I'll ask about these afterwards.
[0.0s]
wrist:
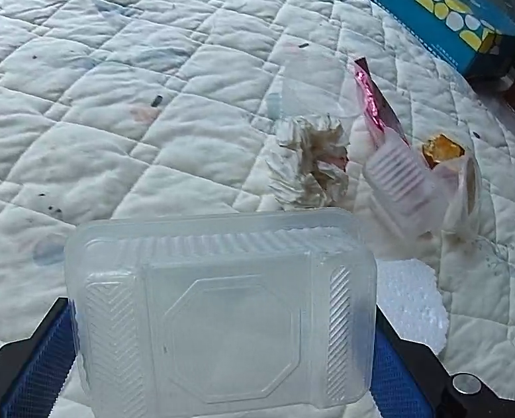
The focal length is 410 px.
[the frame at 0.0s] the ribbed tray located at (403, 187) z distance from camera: 22.0 cm.
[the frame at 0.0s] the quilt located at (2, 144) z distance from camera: 23.6 cm.
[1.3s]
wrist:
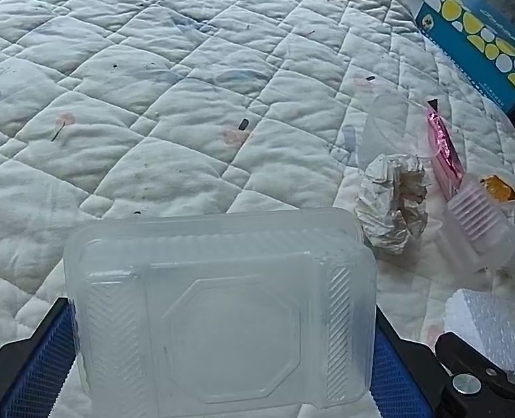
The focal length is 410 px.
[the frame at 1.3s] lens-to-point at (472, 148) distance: 40.2 cm.
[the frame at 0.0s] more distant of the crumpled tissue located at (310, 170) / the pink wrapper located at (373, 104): The pink wrapper.
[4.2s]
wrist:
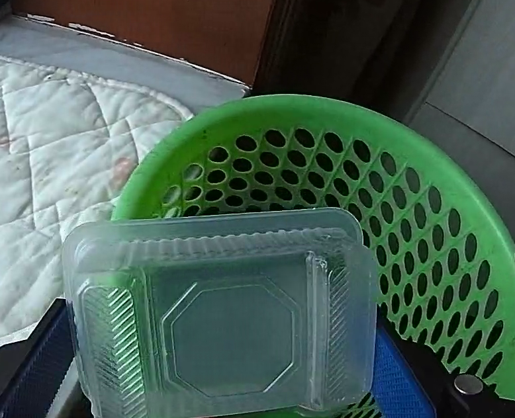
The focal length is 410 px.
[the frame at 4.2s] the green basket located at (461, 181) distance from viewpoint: 27.7 cm.
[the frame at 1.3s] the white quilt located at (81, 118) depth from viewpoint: 26.9 cm.
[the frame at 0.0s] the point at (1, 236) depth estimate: 20.3 cm.
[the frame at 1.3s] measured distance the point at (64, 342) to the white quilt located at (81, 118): 21.7 cm.
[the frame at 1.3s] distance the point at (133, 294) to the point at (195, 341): 2.0 cm.
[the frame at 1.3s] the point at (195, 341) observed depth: 10.1 cm.
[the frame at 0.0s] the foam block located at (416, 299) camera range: 22.5 cm.
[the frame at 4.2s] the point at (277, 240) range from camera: 10.8 cm.
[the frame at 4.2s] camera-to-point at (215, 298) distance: 10.3 cm.
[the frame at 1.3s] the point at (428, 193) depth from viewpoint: 33.4 cm.
